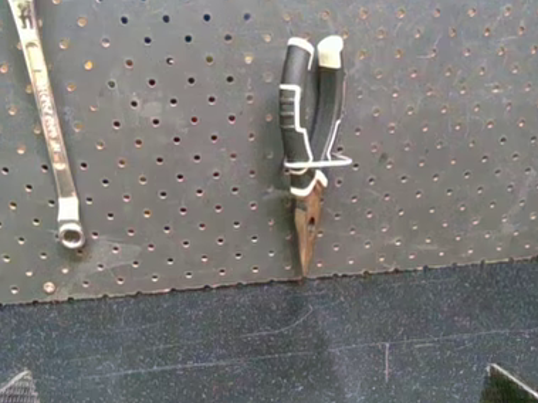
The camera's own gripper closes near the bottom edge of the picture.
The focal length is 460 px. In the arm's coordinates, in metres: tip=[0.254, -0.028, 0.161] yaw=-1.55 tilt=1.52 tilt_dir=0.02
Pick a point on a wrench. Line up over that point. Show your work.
Wrench: pixel (41, 100)
Spot straight below the gripper: below the image
Offset right in the image ≈ -0.144 m
Offset up in the image ≈ 0.213 m
Image right, in the arm's axes = (cos(yaw), sin(yaw)) = (cos(-1.55), sin(-1.55)) = (0.021, -1.000)
Image up, in the arm's axes = (-sin(yaw), cos(yaw)) = (1.000, 0.021)
Move = offset right * image right + offset up * image up = -0.144 * (0.021, -1.000) + 0.213 * (1.000, 0.021) = (0.210, 0.148) m
Goal = tip + move = (0.254, -0.028) + (0.210, 0.148) = (0.464, 0.120) m
Distance to move = sqrt(0.210^2 + 0.148^2) = 0.257 m
Lined up already (within 0.02 m)? 0.257 >= 0.02, so no
